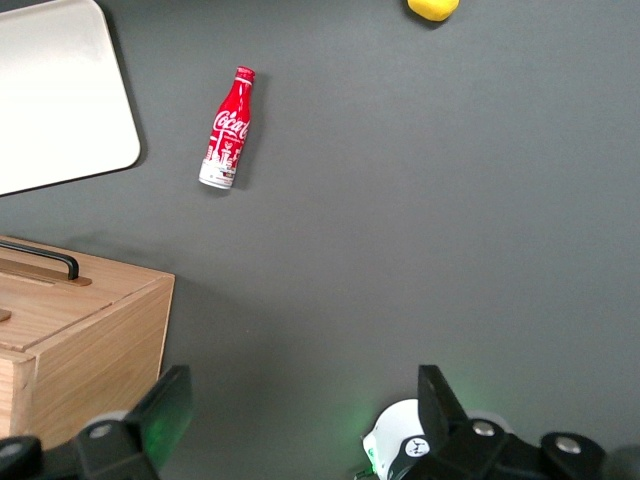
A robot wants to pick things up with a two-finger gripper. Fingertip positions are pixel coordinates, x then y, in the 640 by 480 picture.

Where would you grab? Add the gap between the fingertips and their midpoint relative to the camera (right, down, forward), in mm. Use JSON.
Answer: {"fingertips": [[212, 122], [253, 135]], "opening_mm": 69, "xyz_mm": [-148, -179, 619]}

